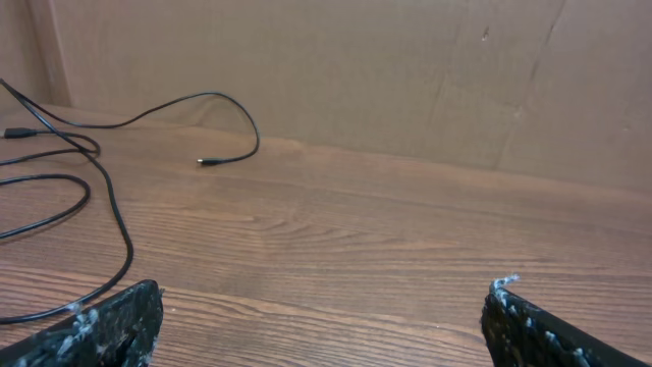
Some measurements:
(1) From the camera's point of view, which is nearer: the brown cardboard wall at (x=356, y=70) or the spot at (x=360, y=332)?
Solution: The spot at (x=360, y=332) is closer to the camera.
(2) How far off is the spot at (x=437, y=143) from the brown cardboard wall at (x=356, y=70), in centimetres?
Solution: Best guess: 20.1 centimetres.
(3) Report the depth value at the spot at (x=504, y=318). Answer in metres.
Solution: About 0.085 metres from the camera.
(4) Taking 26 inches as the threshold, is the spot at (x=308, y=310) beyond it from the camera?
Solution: No.
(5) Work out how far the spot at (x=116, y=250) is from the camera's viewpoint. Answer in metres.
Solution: 0.328 metres from the camera.
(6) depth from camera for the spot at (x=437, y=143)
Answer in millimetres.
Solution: 613 millimetres.
